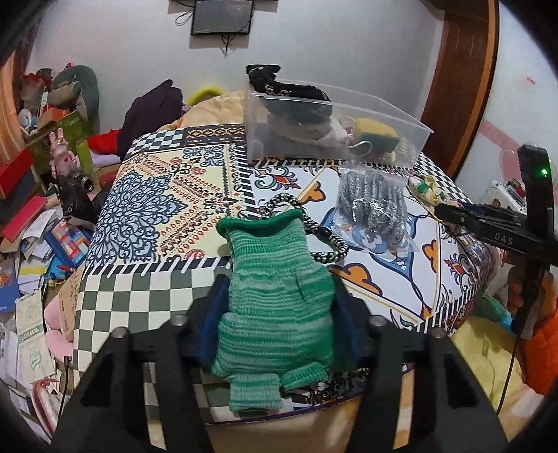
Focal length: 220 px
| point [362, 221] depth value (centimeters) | 17.5 |
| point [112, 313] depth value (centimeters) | 9.8 |
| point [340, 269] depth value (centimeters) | 14.5 |
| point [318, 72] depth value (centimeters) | 137.9 |
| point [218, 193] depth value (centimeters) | 18.9 |
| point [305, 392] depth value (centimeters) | 9.1 |
